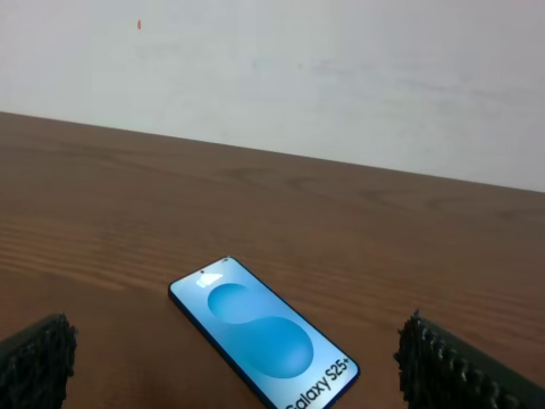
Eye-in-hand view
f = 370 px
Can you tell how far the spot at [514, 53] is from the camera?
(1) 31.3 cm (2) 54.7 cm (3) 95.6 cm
2
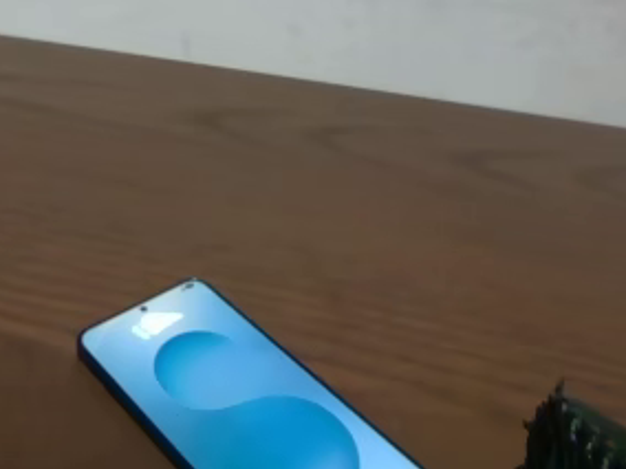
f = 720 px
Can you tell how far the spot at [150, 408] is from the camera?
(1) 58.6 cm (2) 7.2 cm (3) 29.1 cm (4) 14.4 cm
3
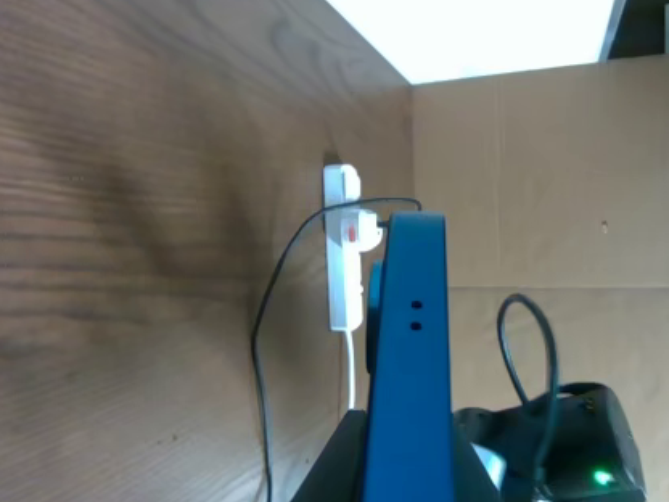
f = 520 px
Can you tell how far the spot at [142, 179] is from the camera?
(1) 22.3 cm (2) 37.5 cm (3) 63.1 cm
2
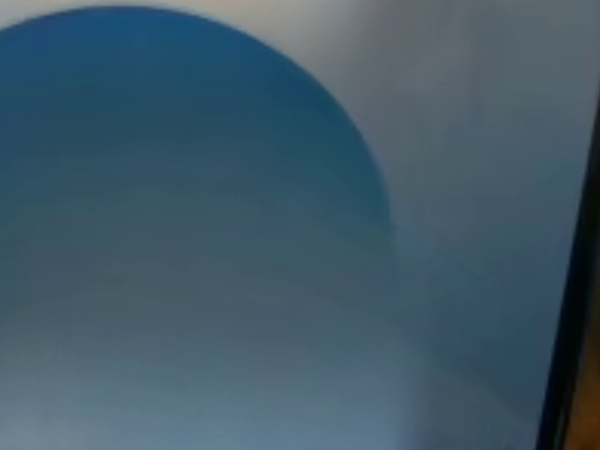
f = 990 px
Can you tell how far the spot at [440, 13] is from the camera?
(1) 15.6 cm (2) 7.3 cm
2
